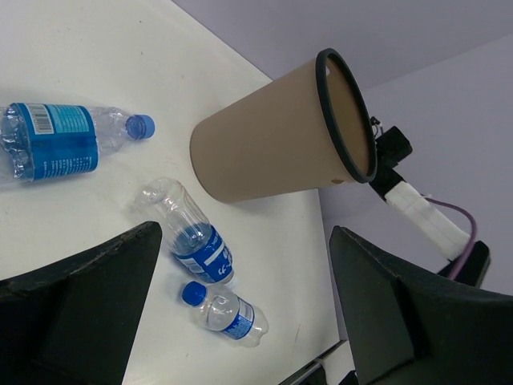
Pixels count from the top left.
from the fingertips to the blue-capped bottle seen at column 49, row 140, what's the x, y, z offset in meters? axes are x right, y down, z forward.
(-0.186, -0.067, 0.139)

Give the 3D coordinates of the label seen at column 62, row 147 relative to the camera origin, in meters, with the axis convention x right, y down, z forward.
(-0.186, -0.046, 0.300)

